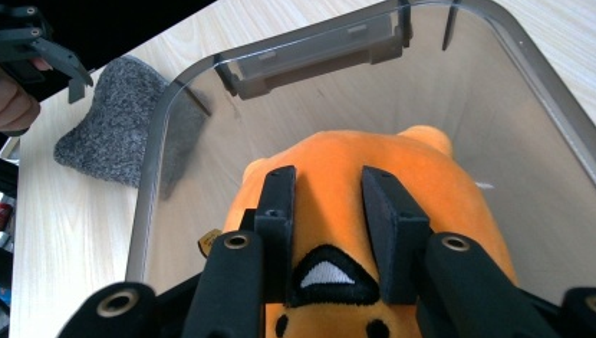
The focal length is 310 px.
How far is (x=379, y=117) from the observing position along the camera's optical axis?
0.27 m

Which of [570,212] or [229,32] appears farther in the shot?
[229,32]

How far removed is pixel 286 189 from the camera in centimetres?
8.4

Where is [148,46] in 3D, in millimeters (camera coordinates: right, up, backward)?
(-196, 160, -406)

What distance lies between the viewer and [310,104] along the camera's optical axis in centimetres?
29.5

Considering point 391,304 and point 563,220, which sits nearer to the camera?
point 391,304

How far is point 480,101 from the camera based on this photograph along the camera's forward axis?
0.500ft

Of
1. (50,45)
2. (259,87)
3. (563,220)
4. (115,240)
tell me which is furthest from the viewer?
(115,240)

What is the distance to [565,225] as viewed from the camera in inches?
7.76

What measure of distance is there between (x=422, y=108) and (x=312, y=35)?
5.74 inches

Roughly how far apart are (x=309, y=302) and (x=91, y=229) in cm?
30.3

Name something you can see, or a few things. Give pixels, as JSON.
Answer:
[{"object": "orange plush toy", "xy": [424, 183]}]

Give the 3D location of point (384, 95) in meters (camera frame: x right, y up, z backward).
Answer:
(0.077, 0.065, -0.278)

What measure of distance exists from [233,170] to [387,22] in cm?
18.4

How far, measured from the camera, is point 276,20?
1.192 ft

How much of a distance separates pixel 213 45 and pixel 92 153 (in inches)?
7.12

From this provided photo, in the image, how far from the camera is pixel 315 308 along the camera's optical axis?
0.07m

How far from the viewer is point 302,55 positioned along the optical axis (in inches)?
6.28
